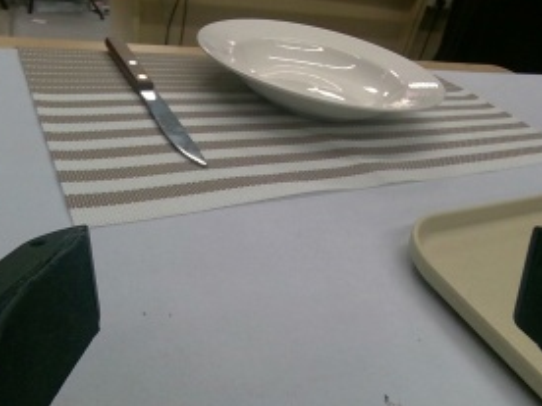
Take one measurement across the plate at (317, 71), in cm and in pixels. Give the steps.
Actual span ~ 19.2 cm
Edge pixels: (199, 38), (433, 105)
Apparent span = sqrt((433 - 199)**2 + (105 - 38)**2) = 243 px
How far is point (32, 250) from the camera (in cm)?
7.6
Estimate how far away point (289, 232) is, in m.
0.22
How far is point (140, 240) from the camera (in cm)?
19.5
